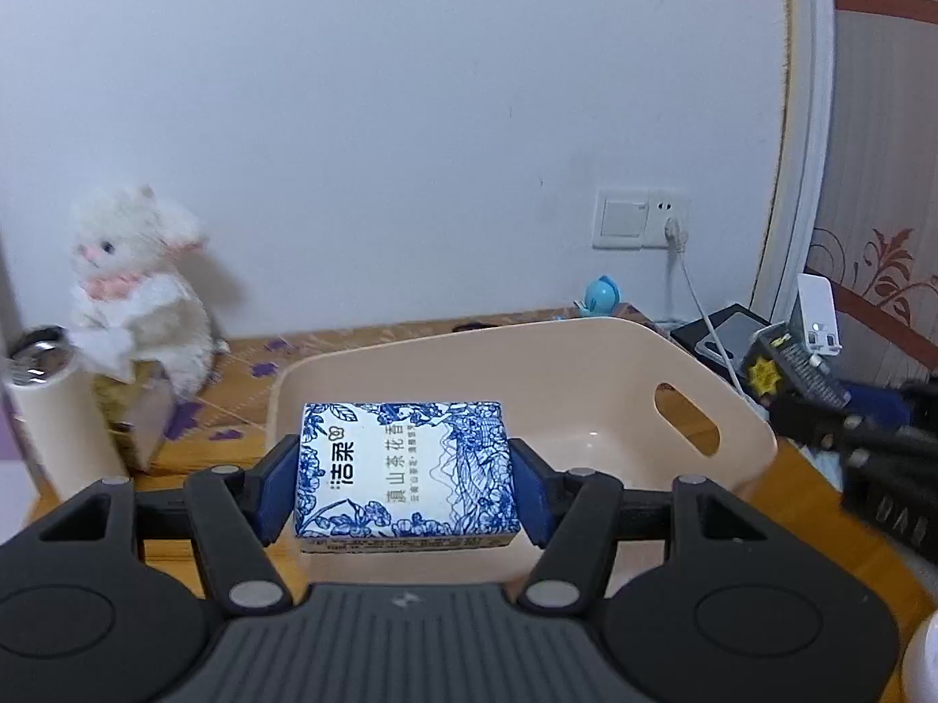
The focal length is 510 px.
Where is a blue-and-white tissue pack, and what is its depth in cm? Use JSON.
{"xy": [388, 475], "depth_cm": 12.6}
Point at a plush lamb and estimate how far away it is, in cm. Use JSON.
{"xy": [131, 237], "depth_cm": 42.5}
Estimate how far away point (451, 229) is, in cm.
60.6
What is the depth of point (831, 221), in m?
0.626
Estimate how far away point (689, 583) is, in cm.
5.6
